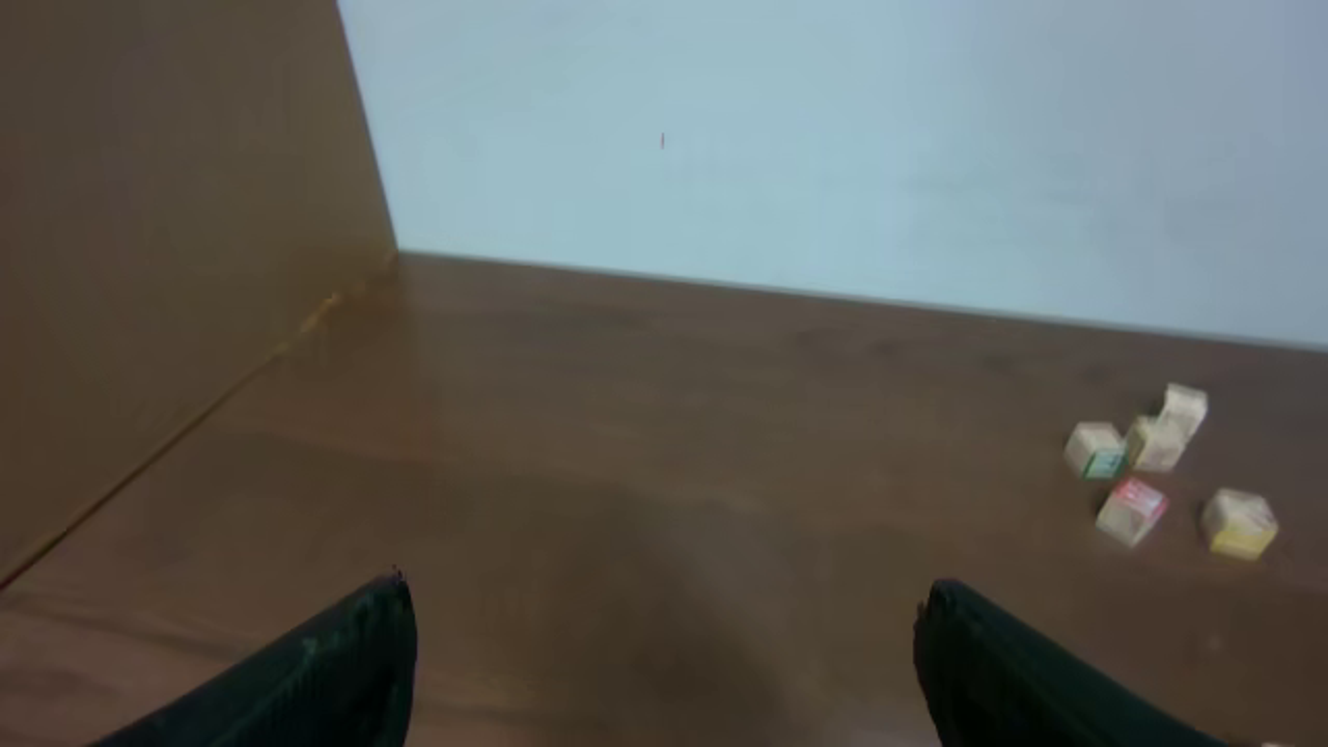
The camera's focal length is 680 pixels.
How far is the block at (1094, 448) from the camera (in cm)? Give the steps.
Real span ≈ 4.4 cm
Opposite edges: (1094, 424), (1094, 478)
Apparent span = 478 − 424 = 54 px
Distance from the camera = focal length × real span / apparent span = 680 × 4.4 / 54 = 55.4 cm
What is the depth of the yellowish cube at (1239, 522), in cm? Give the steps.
Real span ≈ 4.5 cm
Opposite edges: (1232, 554), (1246, 493)
Apparent span = √((1246 − 1232)² + (554 − 493)²) = 63 px
Distance from the camera = focal length × real span / apparent span = 680 × 4.5 / 63 = 48.6 cm
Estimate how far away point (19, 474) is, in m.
0.469
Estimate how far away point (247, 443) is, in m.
0.582
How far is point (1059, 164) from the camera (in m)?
0.641
